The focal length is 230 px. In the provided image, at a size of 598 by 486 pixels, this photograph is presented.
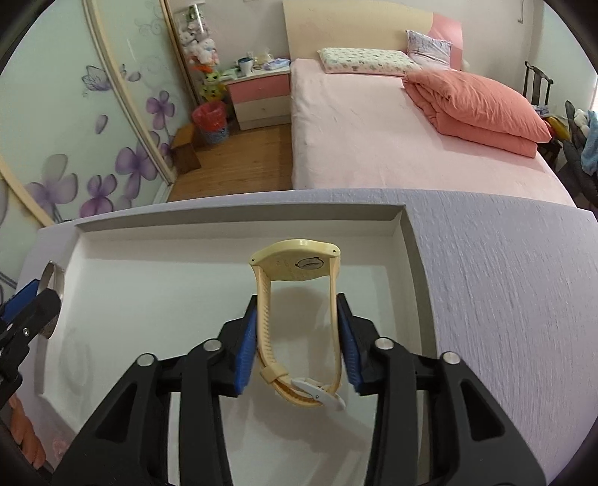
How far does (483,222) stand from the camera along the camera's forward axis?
161 millimetres

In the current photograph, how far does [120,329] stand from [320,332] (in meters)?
0.160

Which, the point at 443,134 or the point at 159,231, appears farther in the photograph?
the point at 443,134

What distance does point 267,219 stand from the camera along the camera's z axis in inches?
6.14

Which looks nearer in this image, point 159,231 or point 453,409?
point 453,409

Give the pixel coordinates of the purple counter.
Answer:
(505, 299)

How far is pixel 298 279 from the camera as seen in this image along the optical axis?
13.5cm

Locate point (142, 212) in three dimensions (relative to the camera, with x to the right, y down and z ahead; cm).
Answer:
(-13.4, -2.6, 16.4)

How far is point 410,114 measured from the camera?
0.826 metres

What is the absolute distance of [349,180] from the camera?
62.9 cm

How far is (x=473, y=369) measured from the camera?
0.102 meters

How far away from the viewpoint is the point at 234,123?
5.636 ft

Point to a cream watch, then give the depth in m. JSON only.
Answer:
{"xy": [299, 299], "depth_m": 0.142}

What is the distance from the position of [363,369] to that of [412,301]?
0.220 ft

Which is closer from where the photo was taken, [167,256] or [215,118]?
[167,256]

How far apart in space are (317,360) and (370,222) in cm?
9.4

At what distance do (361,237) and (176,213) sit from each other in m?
0.140

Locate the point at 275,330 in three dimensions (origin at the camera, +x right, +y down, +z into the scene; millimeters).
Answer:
(-14, 52, 131)

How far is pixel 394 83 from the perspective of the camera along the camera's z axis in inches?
40.17
